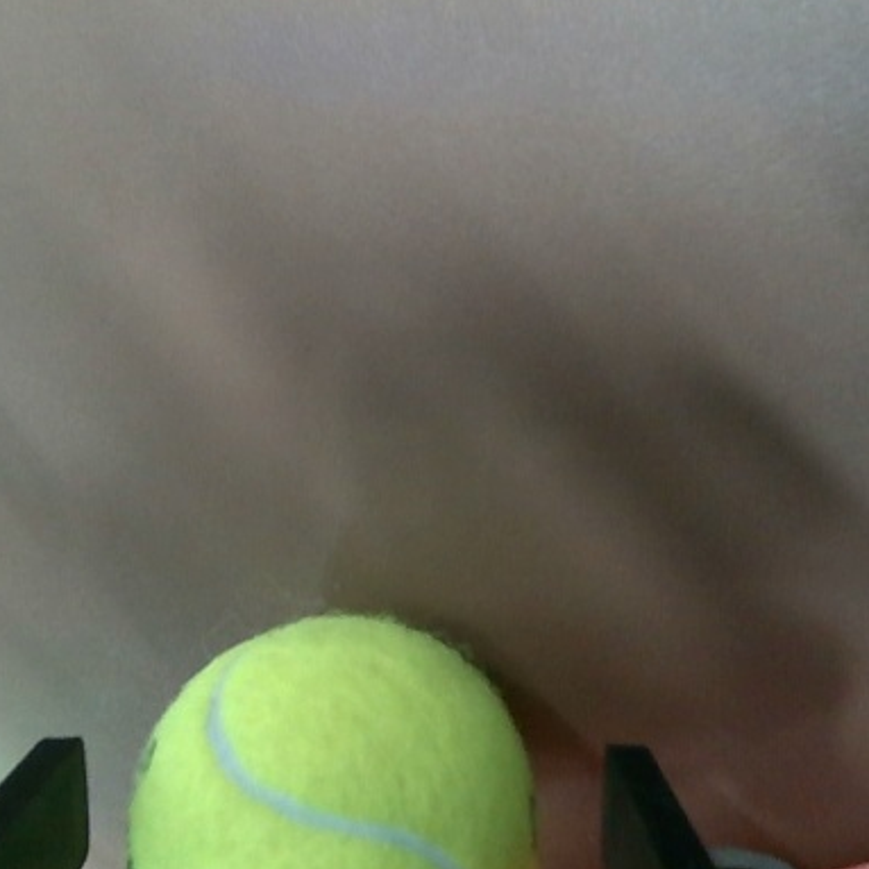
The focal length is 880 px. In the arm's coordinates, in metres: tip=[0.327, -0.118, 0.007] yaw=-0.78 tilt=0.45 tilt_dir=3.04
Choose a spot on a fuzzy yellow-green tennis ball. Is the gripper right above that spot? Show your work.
Fuzzy yellow-green tennis ball: at (332, 806)
Spot straight below the gripper: (381, 718)
Error right in the image: about 0.012 m, after correcting for the viewing angle (in raw pixels, the point is left of the landing spot)
Error up in the image: about 0.028 m, after correcting for the viewing angle (in raw pixels, the point is below the landing spot)
Image right, in the arm's axes = (cos(yaw), sin(yaw)) = (cos(-0.78), sin(-0.78)) = (0.711, -0.703)
Image up, in the arm's axes = (-sin(yaw), cos(yaw)) = (0.703, 0.711)
Move = error right * image right + error up * image up = 0.012 * (0.711, -0.703) + 0.028 * (0.703, 0.711) = (0.028, 0.011) m
Target = tip + move = (0.327, -0.118) + (0.028, 0.011) = (0.355, -0.107) m
Distance to move = sqrt(0.028^2 + 0.011^2) = 0.030 m
Lined up (within 0.02 m)? 0.030 >= 0.02, so no
